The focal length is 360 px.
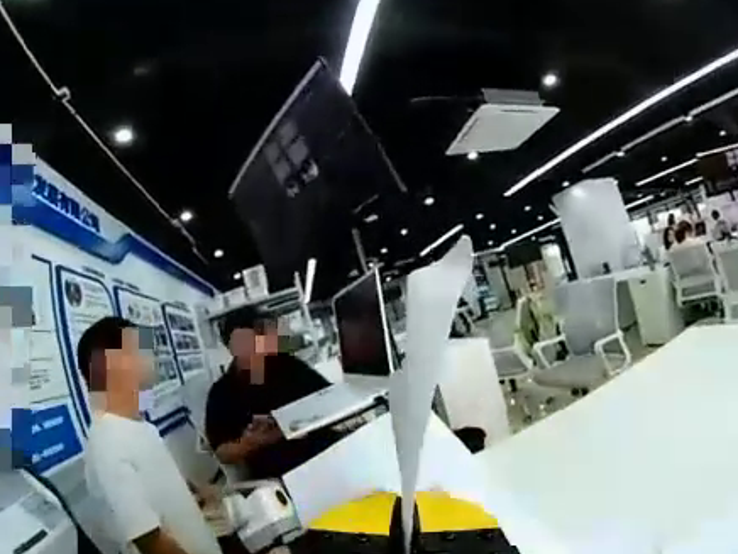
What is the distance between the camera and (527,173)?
4.931 metres

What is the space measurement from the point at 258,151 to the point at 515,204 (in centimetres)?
535.3

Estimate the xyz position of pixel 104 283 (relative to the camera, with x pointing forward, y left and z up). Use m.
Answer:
(2.044, 1.908, 0.040)

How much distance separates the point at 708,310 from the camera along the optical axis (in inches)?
92.72

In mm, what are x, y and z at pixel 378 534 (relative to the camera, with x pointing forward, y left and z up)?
(74, -1, -65)

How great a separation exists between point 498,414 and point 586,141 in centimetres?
384.1

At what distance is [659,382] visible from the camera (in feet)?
1.717

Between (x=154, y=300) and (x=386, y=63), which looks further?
(x=154, y=300)

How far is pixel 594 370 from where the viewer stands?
1.727m

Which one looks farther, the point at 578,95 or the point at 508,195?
the point at 508,195

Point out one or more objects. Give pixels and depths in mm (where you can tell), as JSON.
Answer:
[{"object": "white table", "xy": [657, 431], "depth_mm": 370}, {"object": "laptop", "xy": [319, 405]}]

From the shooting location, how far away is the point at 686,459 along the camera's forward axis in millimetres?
269

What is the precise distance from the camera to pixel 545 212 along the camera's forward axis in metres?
5.425

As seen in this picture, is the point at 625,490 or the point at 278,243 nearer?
the point at 625,490

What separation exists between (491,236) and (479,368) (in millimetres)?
3771

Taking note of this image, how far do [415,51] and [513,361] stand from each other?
8.006 ft

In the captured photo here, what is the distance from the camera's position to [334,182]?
2.530 ft

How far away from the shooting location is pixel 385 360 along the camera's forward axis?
73.1cm
